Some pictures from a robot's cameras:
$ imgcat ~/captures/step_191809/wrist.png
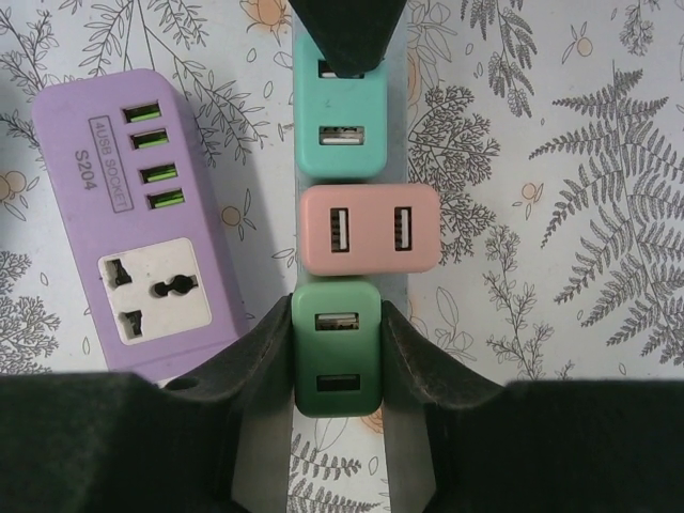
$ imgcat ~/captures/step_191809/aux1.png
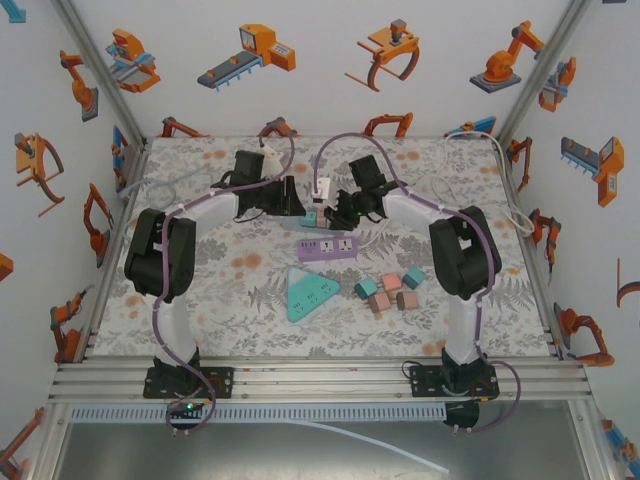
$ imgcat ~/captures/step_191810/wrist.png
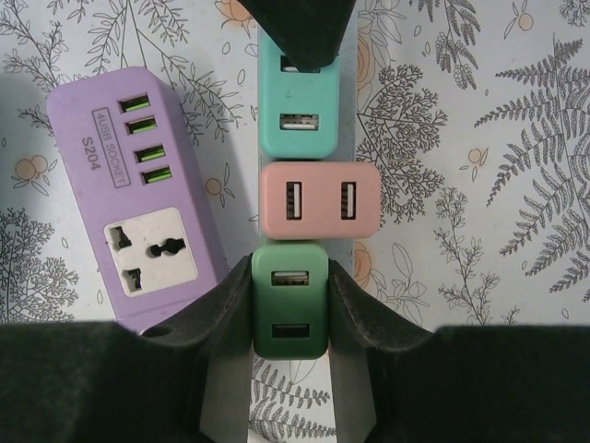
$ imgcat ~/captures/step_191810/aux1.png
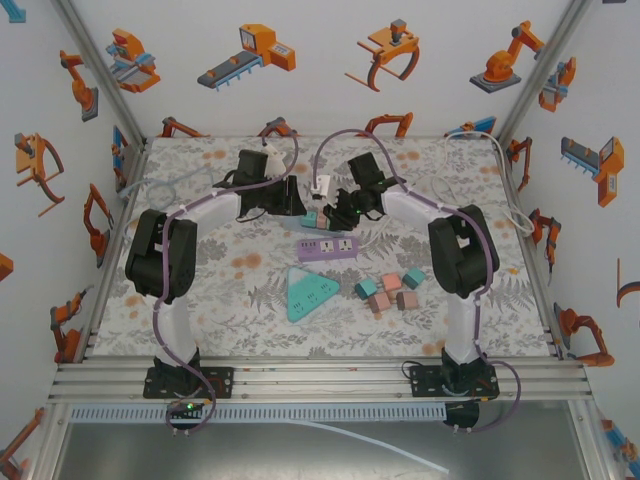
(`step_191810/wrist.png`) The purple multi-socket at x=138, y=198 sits 15.7 centimeters from the camera.
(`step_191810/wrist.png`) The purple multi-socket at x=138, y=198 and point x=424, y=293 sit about 15.4 centimeters from each other.
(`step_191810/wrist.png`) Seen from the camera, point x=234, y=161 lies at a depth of 18.7 centimeters.
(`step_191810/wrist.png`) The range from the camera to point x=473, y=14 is 18.7 centimeters.
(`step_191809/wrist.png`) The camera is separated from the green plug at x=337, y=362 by 11.9 centimeters.
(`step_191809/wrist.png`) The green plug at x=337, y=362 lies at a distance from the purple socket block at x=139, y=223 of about 8.9 centimeters.
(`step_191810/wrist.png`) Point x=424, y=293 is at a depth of 20.1 centimeters.
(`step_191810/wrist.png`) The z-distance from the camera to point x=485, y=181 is 19.6 centimeters.
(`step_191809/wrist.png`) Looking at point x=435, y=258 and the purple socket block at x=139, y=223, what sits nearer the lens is point x=435, y=258.
